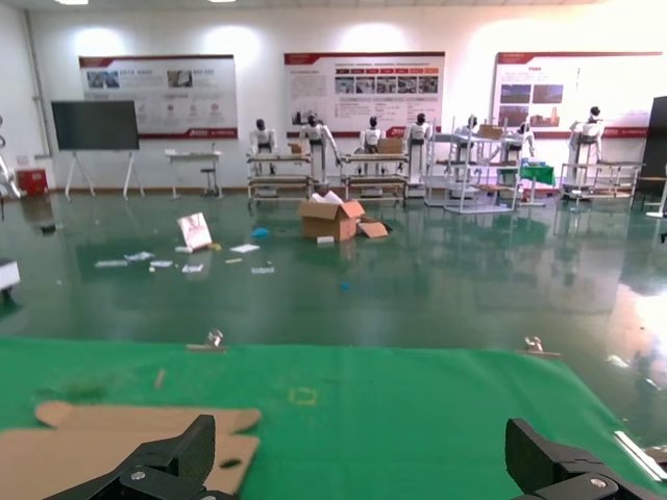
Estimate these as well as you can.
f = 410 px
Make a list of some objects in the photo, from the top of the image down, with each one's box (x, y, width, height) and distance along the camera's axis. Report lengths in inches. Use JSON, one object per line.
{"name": "wall poster board", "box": [285, 52, 160, 86], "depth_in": 294.4}
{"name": "wall poster board", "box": [492, 52, 170, 87], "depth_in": 290.6}
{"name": "wall poster board", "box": [79, 55, 159, 85], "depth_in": 289.8}
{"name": "black flat screen monitor", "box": [52, 101, 88, 50], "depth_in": 272.1}
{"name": "white humanoid robot", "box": [564, 106, 40, 87], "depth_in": 272.0}
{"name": "white humanoid robot", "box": [403, 113, 28, 71], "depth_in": 279.8}
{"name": "white humanoid robot", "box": [299, 115, 42, 67], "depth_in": 280.3}
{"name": "white humanoid robot", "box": [357, 116, 28, 59], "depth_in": 269.3}
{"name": "white humanoid robot", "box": [250, 119, 27, 56], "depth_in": 278.5}
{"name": "white metal frame cart", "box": [424, 120, 96, 95], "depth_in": 268.0}
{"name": "brown cardboard box", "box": [478, 124, 24, 15], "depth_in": 250.3}
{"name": "brown cardboard box", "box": [378, 139, 25, 15], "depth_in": 269.2}
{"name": "white metal frame cart", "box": [165, 149, 58, 50], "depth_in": 298.9}
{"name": "white metal frame cart", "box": [247, 152, 67, 55], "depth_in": 282.9}
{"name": "white metal frame cart", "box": [560, 161, 84, 48], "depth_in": 285.5}
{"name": "black stool", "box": [200, 168, 20, 29], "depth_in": 304.3}
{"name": "red box", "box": [16, 169, 32, 27], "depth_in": 274.2}
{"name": "brown cardboard box", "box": [298, 201, 66, 40], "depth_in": 169.2}
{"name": "brown cardboard box", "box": [0, 401, 261, 99], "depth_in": 19.7}

